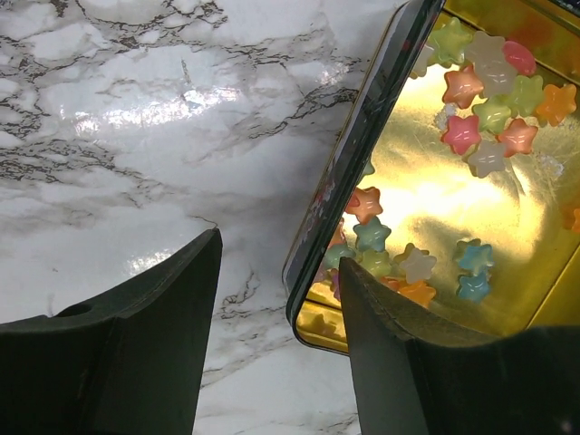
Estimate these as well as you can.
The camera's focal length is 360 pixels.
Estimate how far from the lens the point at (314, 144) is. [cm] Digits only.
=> 19.0
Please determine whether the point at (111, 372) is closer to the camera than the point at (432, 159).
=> yes
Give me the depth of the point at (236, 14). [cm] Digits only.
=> 16.9
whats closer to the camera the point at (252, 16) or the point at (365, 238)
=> point at (252, 16)
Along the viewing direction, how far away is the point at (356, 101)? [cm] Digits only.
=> 18.3
